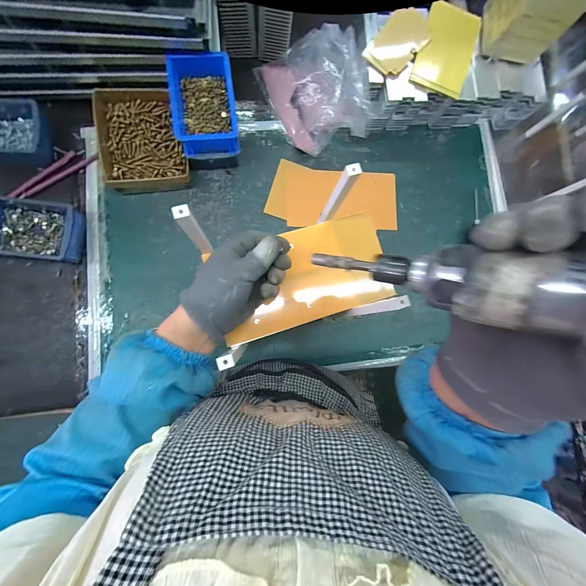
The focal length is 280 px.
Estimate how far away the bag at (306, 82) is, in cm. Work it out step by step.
Opposite edges: (321, 27), (364, 137)
Real span ≈ 22.8 cm
Apparent span = √((364 - 321)² + (137 - 27)²) = 118 px
Depth = focal length × real span / apparent span = 280 × 22.8 / 118 = 54.1 cm
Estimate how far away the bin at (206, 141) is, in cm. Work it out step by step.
Opposite edges: (197, 54), (208, 157)
Real span ≈ 17.4 cm
Apparent span = √((208 - 197)² + (157 - 54)²) = 104 px
Depth = focal length × real span / apparent span = 280 × 17.4 / 104 = 46.8 cm
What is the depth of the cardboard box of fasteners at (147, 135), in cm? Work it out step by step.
Opposite edges: (138, 88), (138, 193)
Real span ≈ 19.2 cm
Apparent span = 193 - 88 = 105 px
Depth = focal length × real span / apparent span = 280 × 19.2 / 105 = 51.2 cm
